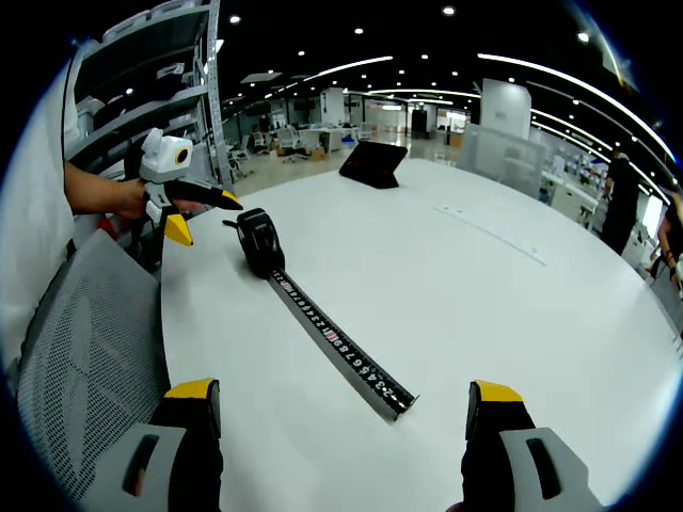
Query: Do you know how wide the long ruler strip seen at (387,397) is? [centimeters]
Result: 2.8 centimeters
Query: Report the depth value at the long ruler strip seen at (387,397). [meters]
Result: 0.163 meters
